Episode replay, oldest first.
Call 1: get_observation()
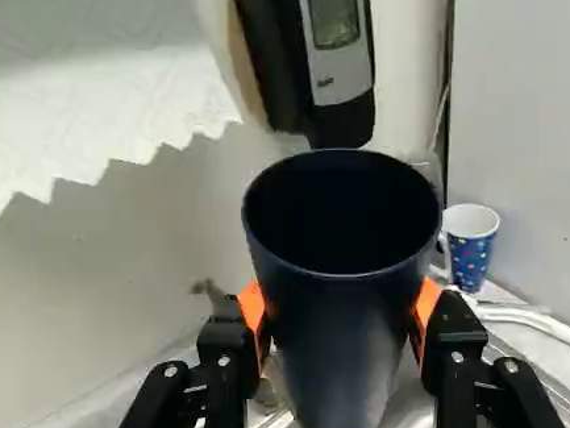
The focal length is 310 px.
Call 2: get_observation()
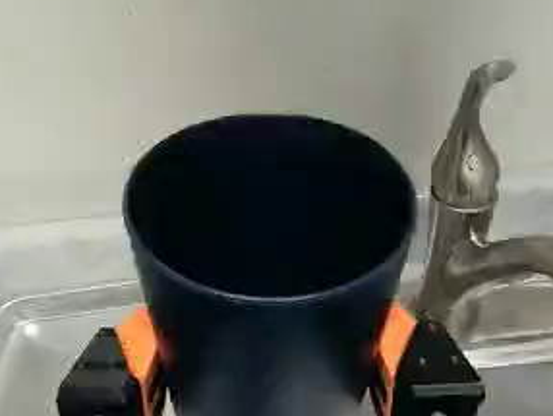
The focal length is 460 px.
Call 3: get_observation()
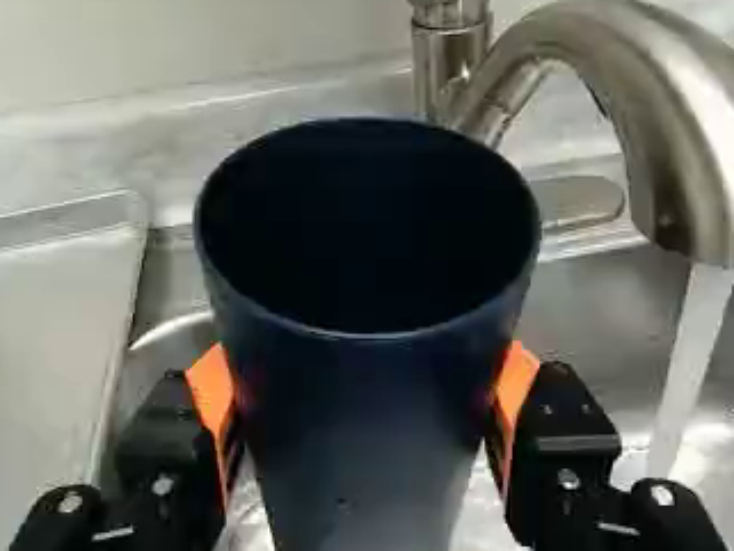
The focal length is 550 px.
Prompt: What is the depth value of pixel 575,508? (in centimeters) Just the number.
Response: 12.0

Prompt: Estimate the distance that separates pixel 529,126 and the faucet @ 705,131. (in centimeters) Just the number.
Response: 31.9

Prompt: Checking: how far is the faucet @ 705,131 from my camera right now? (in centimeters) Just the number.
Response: 15.2

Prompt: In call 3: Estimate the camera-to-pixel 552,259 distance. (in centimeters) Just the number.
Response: 39.0

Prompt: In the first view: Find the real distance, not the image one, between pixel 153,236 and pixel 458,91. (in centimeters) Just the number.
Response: 46.8

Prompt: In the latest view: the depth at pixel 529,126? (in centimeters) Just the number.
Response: 45.7

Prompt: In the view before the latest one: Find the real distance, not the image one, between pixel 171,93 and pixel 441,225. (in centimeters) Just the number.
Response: 25.0

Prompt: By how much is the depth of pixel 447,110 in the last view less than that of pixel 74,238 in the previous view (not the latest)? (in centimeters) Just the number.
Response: 14.6

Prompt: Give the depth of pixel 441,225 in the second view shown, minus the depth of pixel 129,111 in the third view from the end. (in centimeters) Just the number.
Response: 17.9

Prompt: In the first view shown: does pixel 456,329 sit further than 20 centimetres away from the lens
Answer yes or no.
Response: No.

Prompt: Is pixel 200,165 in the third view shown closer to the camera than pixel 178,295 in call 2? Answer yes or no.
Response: No.

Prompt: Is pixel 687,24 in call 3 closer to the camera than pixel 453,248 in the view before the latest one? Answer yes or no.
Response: Yes.

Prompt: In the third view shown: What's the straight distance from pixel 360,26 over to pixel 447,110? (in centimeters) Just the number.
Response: 13.1

